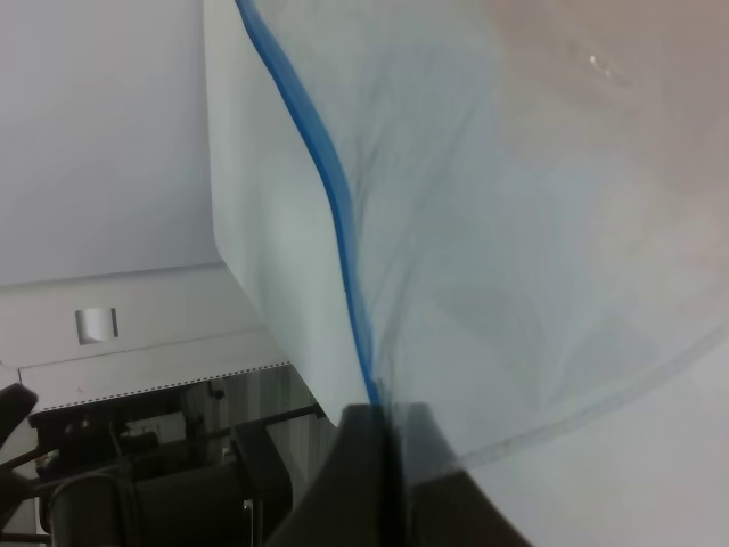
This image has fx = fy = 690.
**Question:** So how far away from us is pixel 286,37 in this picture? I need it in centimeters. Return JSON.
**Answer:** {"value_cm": 48.3}

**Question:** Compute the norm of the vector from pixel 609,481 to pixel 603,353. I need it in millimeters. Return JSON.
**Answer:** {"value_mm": 48}

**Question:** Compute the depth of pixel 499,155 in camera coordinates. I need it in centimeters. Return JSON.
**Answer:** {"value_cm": 28.9}

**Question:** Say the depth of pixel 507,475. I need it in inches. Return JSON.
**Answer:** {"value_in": 12.5}

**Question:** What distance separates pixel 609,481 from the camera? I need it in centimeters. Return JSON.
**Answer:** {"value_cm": 25.9}

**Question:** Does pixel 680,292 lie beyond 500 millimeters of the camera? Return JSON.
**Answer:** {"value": false}

